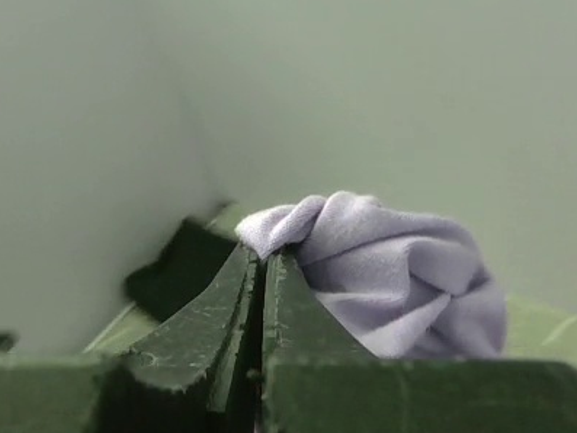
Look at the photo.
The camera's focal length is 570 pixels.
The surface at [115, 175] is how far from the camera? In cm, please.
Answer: 95.7
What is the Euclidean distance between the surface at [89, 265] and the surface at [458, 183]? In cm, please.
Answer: 61.0
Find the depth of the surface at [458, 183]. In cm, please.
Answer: 74.4
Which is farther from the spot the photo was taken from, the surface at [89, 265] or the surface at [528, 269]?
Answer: surface at [89, 265]
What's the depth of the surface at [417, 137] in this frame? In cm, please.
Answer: 73.2
